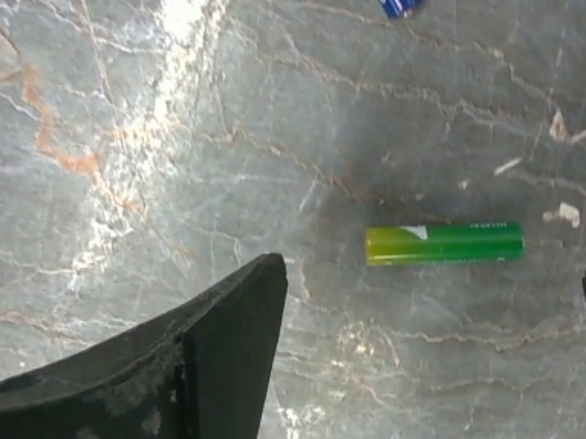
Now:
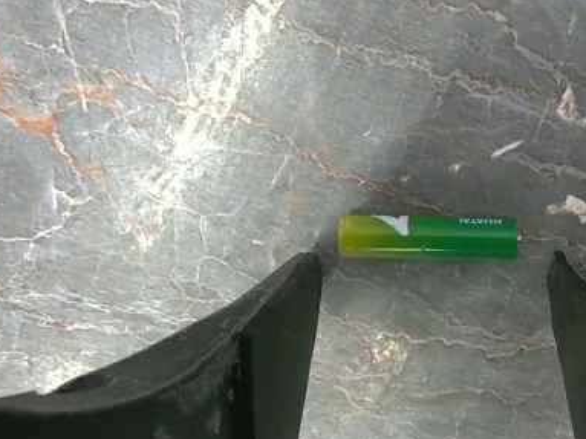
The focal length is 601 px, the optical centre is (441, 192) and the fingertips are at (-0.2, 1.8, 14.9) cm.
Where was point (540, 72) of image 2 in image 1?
[534, 99]
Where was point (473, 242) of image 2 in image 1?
[484, 246]
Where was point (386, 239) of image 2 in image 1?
[407, 247]
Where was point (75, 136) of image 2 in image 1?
[116, 174]
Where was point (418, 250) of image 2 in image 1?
[435, 255]
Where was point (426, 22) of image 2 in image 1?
[434, 59]
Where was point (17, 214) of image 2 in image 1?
[61, 248]
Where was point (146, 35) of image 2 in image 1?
[182, 80]
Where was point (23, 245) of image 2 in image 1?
[67, 276]
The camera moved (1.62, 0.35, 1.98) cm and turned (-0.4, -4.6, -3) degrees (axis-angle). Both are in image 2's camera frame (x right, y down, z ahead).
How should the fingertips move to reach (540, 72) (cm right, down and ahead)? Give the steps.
Match in image 1: (534, 99)
Lens distortion: small
With the camera's turn undone = (534, 99) rotated by (0.4, 4.6, 3) degrees = (589, 100)
Parallax in x = 589 - 540 = 49 px
Pixels from centre = 589 - 441 = 148 px
Depth = (focal length · move right - pixels from centre · move ahead) / parallax = (601 · 1.62 - 148 · 1.98) / 49 = (973.62 - 293.04) / 49 = 680.58 / 49 = 13.9 cm
Right of the camera = (x - centre x) · depth / focal length = (540 - 441) · 13.9 / 601 = 2.3 cm
Down from the camera = (y - centre y) · depth / focal length = (72 - 192) · 13.9 / 601 = -2.8 cm
Offset = (right, down, depth) - fingertips = (2.3, -2.8, 13.9) - (-0.2, 1.8, 14.9) = (2.5, -4.6, -1.0) cm
Between the fingers? no
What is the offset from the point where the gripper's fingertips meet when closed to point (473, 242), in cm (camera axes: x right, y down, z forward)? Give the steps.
Match in image 1: (484, 246)
Lens distortion: small
With the camera's turn undone = (484, 246) rotated by (0.4, 4.6, 3) degrees = (530, 246)
Parallax in x = 530 - 473 = 57 px
Pixels from centre = 530 - 441 = 89 px
Depth = (focal length · move right - pixels from centre · move ahead) / parallax = (601 · 1.62 - 89 · 1.98) / 57 = (973.62 - 176.22) / 57 = 797.4 / 57 = 14.0 cm
Right of the camera = (x - centre x) · depth / focal length = (473 - 441) · 14.0 / 601 = 0.7 cm
Down from the camera = (y - centre y) · depth / focal length = (242 - 192) · 14.0 / 601 = 1.2 cm
Offset = (right, down, depth) - fingertips = (0.7, 1.2, 14.0) - (-0.2, 1.8, 14.9) = (0.9, -0.6, -0.9) cm
Between the fingers? maybe
